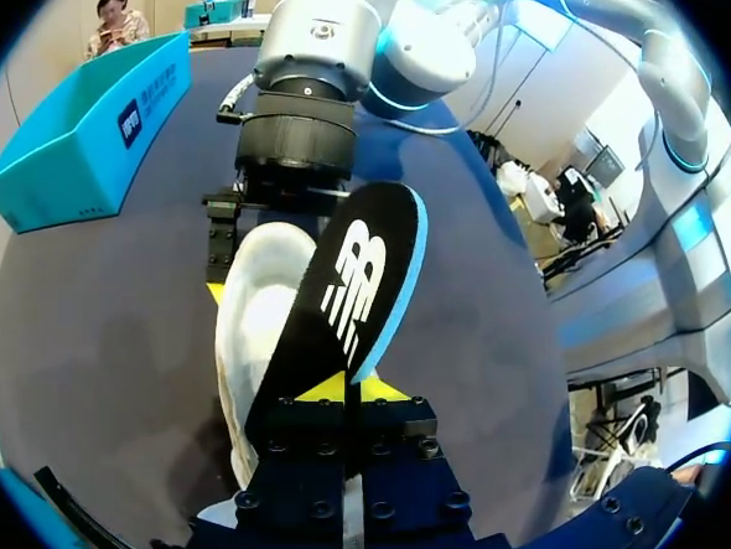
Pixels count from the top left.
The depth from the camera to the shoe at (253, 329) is 0.159 m.
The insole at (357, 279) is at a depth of 0.107 m.
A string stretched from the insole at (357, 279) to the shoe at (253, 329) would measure 0.094 m.
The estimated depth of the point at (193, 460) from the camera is 0.151 m.
